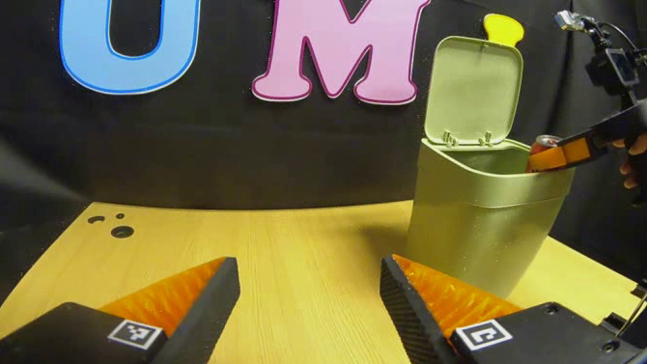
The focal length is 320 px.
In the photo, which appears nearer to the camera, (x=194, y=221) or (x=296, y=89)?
(x=296, y=89)

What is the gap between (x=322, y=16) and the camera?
0.485m

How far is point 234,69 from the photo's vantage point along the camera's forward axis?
0.504 meters

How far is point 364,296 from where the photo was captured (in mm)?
482

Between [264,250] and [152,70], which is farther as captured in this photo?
[264,250]

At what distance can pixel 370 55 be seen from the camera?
1.790 ft

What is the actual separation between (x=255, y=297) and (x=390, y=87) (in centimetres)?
51.2

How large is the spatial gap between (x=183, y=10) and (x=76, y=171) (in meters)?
0.461

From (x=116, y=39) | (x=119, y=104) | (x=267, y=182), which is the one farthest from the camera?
(x=267, y=182)

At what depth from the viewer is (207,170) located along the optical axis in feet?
1.998

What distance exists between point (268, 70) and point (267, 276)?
42.2 cm

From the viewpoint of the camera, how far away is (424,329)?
8.3 centimetres

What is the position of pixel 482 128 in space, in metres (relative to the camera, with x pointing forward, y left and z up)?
(0.513, -0.296, 0.099)

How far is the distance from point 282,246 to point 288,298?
6.19 inches

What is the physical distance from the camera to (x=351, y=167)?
667 mm

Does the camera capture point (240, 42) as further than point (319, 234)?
No

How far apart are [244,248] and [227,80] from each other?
37.1cm

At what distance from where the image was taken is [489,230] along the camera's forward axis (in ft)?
1.192

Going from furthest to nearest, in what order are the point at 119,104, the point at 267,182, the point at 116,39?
the point at 267,182
the point at 119,104
the point at 116,39

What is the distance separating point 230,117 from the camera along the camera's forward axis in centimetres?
55.5

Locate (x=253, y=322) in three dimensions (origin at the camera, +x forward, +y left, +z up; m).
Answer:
(0.415, 0.098, -0.244)

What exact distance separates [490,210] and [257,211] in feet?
1.713

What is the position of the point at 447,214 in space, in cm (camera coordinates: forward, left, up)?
(41.4, -17.5, -5.9)
